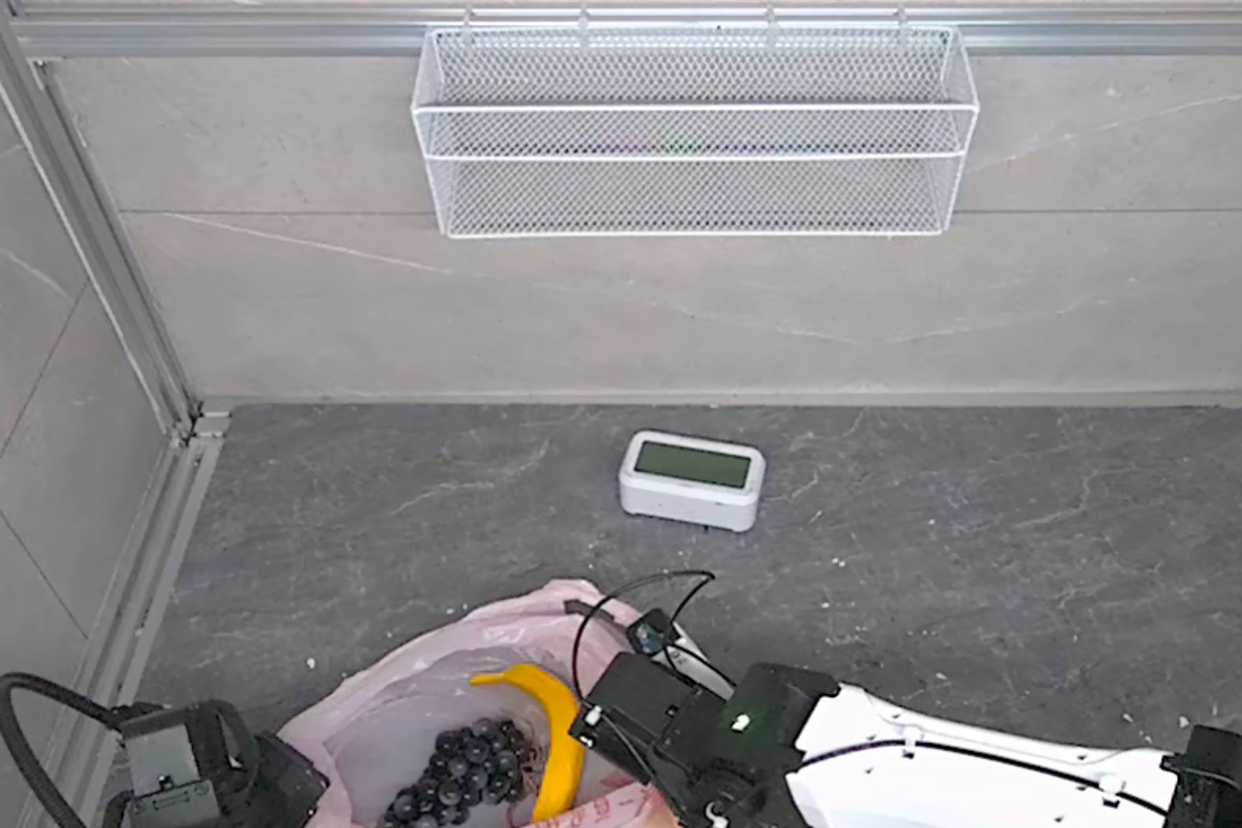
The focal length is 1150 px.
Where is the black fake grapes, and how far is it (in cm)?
(476, 767), 90.6 cm
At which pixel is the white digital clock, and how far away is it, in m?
(665, 477), 1.108 m
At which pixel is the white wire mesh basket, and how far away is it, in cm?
(589, 144), 102.6 cm
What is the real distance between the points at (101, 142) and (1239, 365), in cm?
116.2
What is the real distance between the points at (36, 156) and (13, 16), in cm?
12.3
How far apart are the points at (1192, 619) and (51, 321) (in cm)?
108.8
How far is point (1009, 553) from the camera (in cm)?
110.8
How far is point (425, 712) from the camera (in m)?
0.982
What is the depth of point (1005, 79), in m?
0.989
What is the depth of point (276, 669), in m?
1.021
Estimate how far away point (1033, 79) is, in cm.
99.4
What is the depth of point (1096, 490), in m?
1.159
